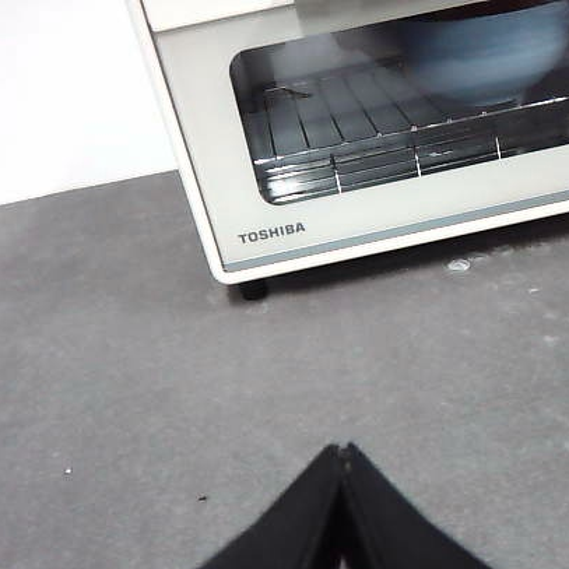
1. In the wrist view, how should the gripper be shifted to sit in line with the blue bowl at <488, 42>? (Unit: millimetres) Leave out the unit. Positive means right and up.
[83, 101]
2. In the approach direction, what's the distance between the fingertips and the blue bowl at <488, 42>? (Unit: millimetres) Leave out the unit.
277
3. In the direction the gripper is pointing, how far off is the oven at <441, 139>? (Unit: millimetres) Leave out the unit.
283
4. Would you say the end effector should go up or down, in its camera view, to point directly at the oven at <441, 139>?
up
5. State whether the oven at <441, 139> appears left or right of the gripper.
right
